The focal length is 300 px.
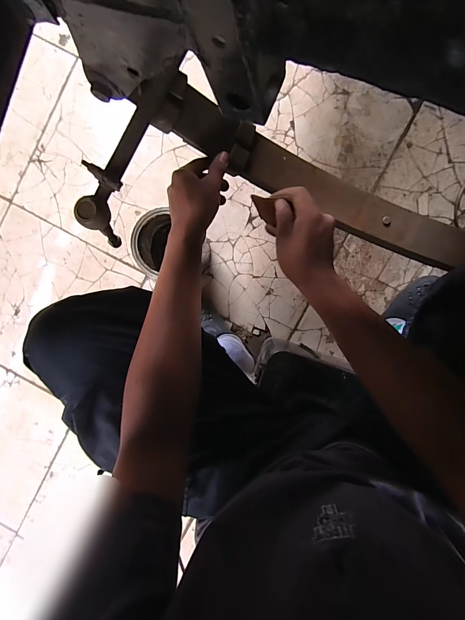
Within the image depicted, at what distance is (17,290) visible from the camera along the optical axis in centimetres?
80.3

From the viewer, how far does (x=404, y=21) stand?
16.8cm

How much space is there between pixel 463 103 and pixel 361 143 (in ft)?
2.01

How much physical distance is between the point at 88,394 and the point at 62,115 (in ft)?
2.53

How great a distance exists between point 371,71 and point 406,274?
651mm

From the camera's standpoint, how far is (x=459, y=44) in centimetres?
17.0

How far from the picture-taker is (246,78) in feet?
0.83

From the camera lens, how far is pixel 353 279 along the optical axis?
764 millimetres

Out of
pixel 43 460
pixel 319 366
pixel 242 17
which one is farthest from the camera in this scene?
pixel 43 460

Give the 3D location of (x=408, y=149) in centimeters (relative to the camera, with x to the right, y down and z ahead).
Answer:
(42.3, -38.6, 73.2)

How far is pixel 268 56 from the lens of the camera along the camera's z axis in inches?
9.17

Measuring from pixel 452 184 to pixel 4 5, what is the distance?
0.87 m

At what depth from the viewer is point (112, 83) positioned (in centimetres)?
33.6

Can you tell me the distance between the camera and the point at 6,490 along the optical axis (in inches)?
32.65

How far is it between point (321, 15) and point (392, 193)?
67.0cm

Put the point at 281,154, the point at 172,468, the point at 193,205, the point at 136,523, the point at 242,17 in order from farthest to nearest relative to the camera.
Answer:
the point at 281,154
the point at 193,205
the point at 172,468
the point at 136,523
the point at 242,17

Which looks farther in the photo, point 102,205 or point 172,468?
point 102,205

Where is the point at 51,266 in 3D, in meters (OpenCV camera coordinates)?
(-0.469, -0.113, 0.790)

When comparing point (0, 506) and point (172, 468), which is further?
point (0, 506)

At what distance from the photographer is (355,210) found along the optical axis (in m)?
0.51

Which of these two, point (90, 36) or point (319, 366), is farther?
point (319, 366)

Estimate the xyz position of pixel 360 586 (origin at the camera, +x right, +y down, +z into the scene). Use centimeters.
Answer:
(9.3, 20.1, 22.2)

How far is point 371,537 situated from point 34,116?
110.6 cm
